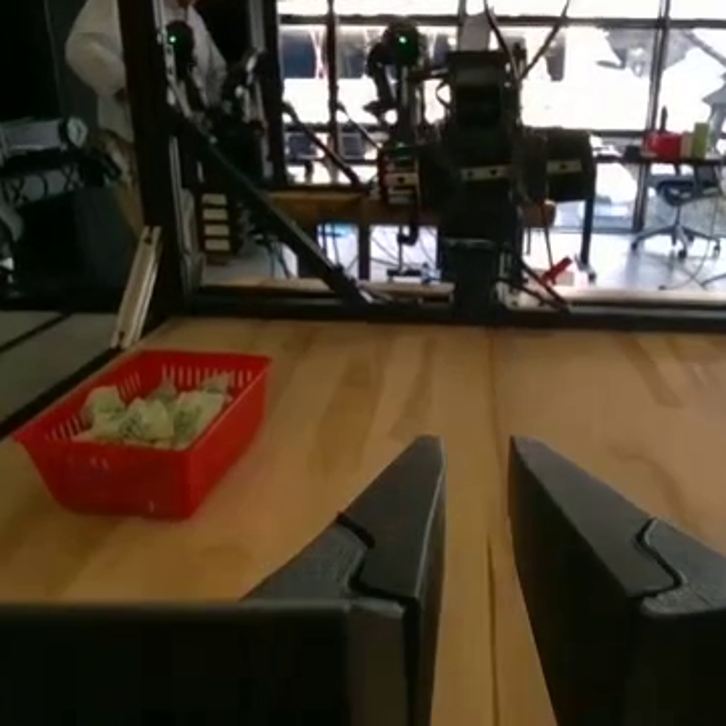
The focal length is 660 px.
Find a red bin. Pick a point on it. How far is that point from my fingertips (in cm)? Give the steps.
Where the fingertips would meet: at (490, 473), depth ≈ 10.9 cm
Red bin: at (101, 476), depth ≈ 38.1 cm
Ahead = object depth − fingertip depth = 38.1 − 10.9 = 27.2 cm
Right of the fingertips ≈ -19.9 cm
Down from the fingertips ≈ 4.9 cm
Straight-line distance = √(ahead² + right² + down²) = √(27.2² + (-19.9)² + 4.9²) = 34.1 cm
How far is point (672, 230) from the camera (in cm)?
413.5
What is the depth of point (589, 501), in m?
0.082
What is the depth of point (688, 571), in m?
0.064
